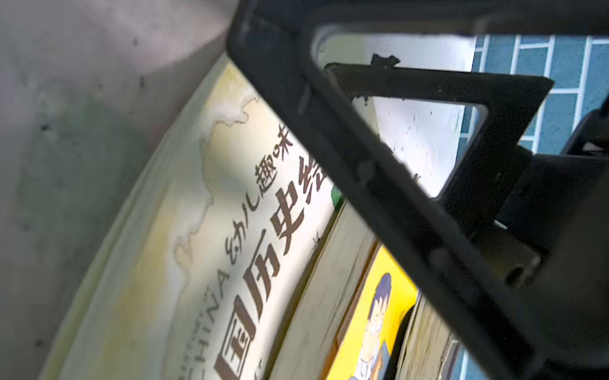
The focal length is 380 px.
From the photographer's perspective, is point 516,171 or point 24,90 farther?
point 516,171

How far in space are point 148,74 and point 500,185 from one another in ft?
0.345

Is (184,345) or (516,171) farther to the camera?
(516,171)

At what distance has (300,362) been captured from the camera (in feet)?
0.427

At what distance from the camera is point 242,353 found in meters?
0.113

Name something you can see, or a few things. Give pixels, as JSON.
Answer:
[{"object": "pale yellow book", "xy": [136, 361]}]

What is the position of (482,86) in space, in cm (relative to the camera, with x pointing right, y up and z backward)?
(5.4, 2.9, -11.8)

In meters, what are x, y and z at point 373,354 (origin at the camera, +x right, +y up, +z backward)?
(0.032, -0.073, -0.176)

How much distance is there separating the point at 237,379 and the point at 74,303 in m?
0.057

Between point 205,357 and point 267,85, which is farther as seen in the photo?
point 205,357

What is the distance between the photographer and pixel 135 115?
78mm

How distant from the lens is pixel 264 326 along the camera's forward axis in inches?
4.91

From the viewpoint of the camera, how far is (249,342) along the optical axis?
11.6 cm

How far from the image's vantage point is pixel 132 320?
7.8 cm

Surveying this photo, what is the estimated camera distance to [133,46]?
76 millimetres

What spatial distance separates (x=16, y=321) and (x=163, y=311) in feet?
0.090

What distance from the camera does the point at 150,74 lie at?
3.16 inches

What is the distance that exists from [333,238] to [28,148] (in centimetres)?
11.0
